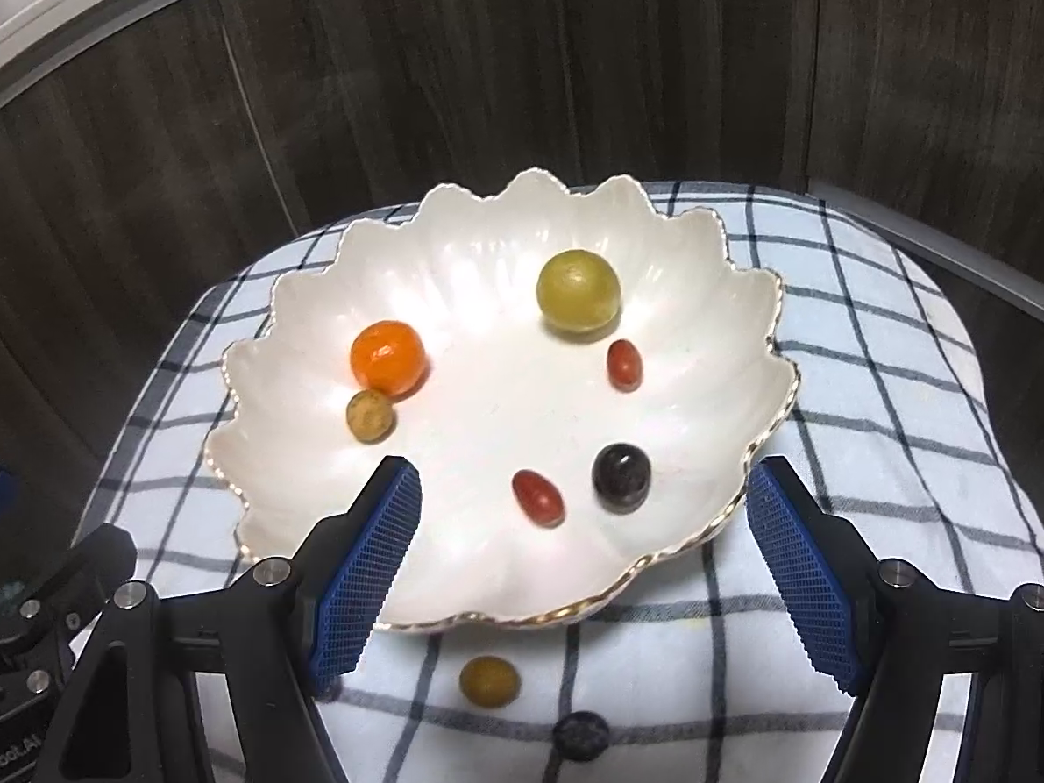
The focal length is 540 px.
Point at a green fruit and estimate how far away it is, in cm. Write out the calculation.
Location: (578, 289)
Edge pixels: (536, 291), (620, 291)
Span in the image = 620 − 536 = 84 px
Real span ≈ 4.6 cm
Depth = focal length × real span / span in the image = 540 × 4.6 / 84 = 29.6 cm
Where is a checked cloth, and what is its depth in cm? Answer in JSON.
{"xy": [724, 724], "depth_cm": 15.7}
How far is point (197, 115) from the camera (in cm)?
42.8
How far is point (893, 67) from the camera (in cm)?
40.0
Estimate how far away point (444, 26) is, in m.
0.583
